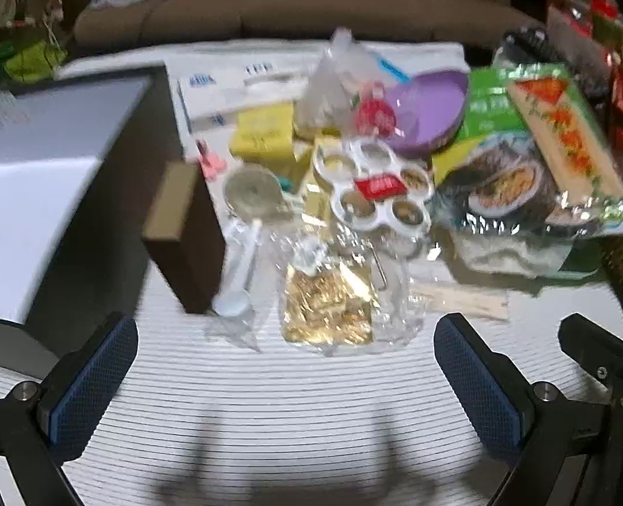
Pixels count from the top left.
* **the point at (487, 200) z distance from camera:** 29.5 centimetres
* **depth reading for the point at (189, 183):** 21.3 centimetres
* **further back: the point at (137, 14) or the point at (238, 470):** the point at (137, 14)
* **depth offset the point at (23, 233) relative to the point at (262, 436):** 7.9 centimetres
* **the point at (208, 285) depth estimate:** 24.6 centimetres
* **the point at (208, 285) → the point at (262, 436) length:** 11.2 centimetres
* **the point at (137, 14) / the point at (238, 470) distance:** 120.1 centimetres
